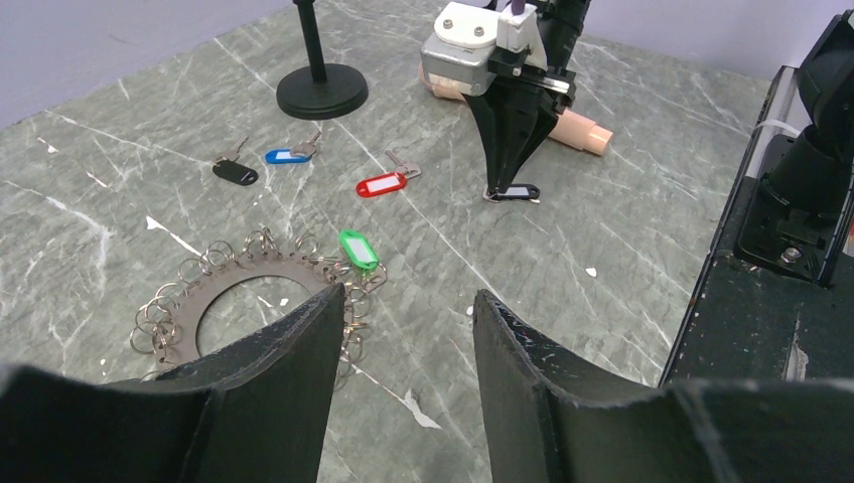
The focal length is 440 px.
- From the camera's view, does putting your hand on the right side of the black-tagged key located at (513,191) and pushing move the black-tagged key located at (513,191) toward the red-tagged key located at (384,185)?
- Yes
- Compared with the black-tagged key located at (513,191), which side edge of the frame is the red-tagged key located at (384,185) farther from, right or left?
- Right
